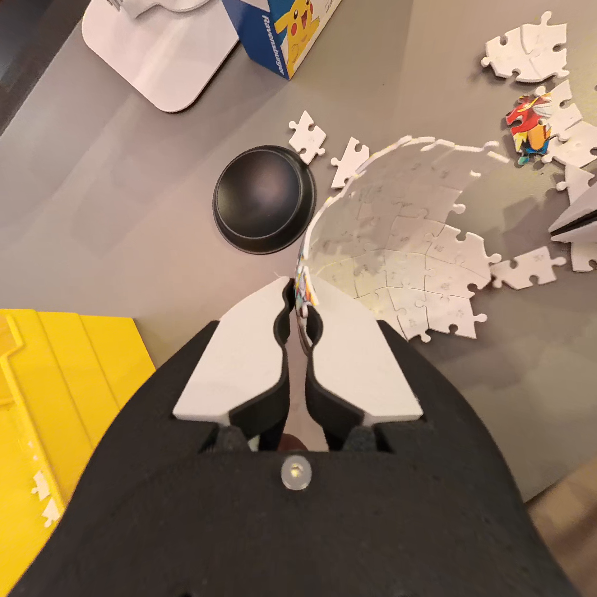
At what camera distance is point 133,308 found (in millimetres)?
236

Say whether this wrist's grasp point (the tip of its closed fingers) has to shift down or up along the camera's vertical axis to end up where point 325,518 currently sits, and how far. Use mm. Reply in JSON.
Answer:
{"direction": "down", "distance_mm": 48}

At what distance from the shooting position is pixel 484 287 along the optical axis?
0.173 meters

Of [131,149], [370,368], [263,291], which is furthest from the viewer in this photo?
[131,149]

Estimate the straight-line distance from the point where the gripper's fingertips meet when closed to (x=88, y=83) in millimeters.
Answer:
317

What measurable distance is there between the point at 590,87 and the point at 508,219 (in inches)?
3.70

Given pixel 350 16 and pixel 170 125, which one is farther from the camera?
pixel 170 125

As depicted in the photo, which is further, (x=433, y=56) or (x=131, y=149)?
(x=131, y=149)

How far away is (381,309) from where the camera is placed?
0.182 metres

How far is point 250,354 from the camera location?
0.080m

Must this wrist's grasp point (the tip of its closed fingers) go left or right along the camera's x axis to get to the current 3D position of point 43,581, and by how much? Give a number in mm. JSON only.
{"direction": "left", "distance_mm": 41}

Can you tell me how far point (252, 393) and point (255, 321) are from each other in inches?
1.23

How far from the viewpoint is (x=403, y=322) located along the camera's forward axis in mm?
180

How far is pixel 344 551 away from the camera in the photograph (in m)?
0.040

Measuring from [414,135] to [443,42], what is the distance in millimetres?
68

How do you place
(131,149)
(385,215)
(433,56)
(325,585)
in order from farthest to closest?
1. (131,149)
2. (433,56)
3. (385,215)
4. (325,585)

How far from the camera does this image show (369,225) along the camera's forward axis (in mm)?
154

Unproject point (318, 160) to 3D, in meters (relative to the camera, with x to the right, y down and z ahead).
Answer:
(0.016, -0.110, 0.200)

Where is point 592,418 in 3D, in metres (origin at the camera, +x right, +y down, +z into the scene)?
(0.184, 0.075, 0.157)

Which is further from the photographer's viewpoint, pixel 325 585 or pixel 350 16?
pixel 350 16

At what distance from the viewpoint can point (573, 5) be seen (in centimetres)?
16.4

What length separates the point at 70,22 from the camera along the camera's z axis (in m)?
0.260

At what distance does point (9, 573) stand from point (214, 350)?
358 millimetres

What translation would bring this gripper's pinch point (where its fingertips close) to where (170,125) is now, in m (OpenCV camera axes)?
(-0.118, -0.150, 0.089)

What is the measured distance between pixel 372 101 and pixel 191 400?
0.768ft

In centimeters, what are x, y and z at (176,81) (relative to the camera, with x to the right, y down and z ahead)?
(-11.0, -19.6, 22.7)

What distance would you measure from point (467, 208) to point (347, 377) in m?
0.170
